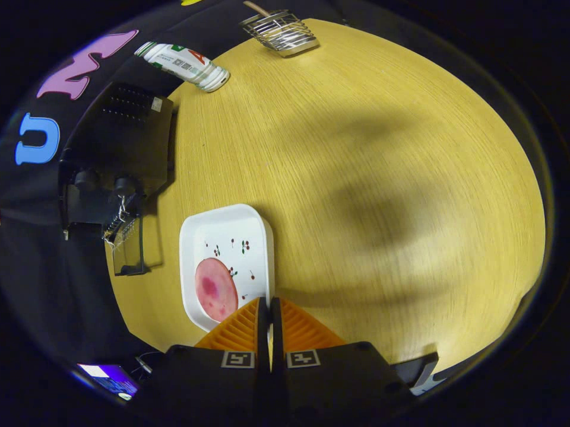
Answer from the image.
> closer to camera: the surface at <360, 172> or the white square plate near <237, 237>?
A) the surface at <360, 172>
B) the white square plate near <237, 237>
A
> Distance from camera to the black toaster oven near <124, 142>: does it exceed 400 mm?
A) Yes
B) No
B
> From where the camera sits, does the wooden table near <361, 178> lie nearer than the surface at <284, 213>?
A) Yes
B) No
A
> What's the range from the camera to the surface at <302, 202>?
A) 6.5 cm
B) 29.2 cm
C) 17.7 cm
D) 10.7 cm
C
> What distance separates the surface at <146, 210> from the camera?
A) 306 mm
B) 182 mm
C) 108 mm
A
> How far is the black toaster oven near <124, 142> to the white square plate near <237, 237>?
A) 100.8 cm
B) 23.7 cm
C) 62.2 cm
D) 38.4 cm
B
